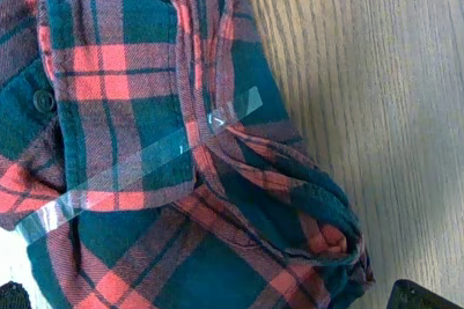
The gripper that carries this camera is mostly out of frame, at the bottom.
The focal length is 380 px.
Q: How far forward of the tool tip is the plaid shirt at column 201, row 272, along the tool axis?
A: About 0.089 m.
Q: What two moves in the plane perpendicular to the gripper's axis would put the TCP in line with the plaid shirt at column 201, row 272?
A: Right by 0.002 m, down by 0.069 m.
